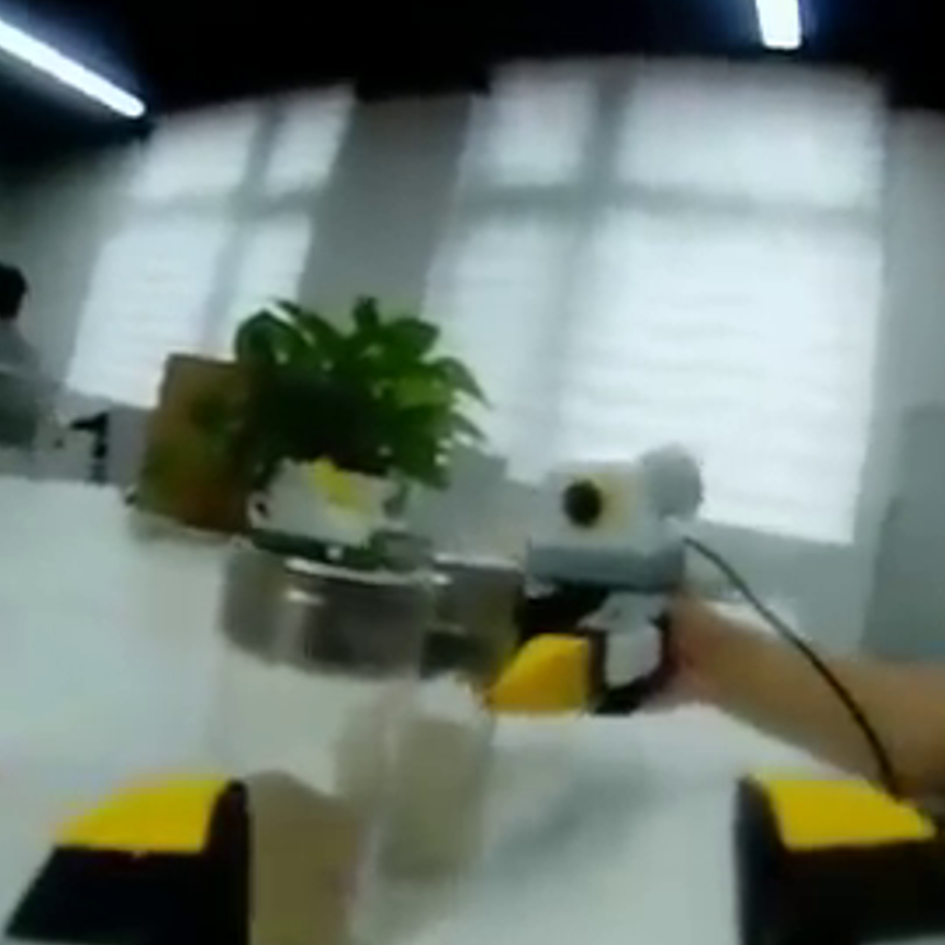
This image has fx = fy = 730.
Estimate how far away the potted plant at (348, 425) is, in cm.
103.8
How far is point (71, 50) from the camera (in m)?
2.889
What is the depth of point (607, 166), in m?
2.637
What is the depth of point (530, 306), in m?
2.678
